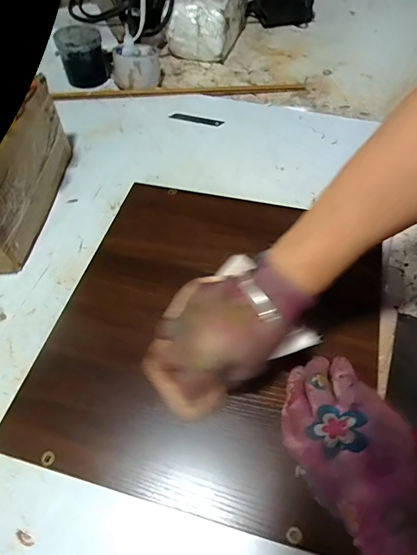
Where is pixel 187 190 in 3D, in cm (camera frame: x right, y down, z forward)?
(-3.0, -12.6, 54.6)

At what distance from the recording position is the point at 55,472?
328mm

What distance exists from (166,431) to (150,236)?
247 millimetres

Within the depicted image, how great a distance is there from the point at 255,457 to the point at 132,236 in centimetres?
30.2

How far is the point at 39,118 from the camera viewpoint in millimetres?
504

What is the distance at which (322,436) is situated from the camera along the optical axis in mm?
292

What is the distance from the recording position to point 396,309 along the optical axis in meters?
0.431

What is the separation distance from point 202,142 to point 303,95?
0.245m

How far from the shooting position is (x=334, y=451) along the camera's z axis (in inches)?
11.22

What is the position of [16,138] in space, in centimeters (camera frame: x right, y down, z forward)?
(-22.5, -16.3, 44.8)

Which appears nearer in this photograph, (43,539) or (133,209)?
(43,539)

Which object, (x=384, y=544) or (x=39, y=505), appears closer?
(x=384, y=544)

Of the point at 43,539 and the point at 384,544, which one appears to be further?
the point at 43,539

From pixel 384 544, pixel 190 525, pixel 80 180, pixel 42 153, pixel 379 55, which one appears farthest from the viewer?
pixel 379 55

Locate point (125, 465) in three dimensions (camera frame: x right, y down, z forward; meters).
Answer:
(-0.074, 0.168, 0.325)

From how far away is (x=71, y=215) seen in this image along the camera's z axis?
53.2 cm

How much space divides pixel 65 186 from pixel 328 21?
2.576 ft

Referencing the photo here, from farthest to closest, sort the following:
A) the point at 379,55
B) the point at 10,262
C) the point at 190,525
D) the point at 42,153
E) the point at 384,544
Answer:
the point at 379,55
the point at 42,153
the point at 10,262
the point at 190,525
the point at 384,544

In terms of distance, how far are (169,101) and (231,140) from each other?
16.8 centimetres

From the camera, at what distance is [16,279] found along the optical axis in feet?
1.537

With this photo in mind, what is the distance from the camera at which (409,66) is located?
0.759 m

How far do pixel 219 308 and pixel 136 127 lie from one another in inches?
19.05

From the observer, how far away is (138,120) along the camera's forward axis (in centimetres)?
67.8
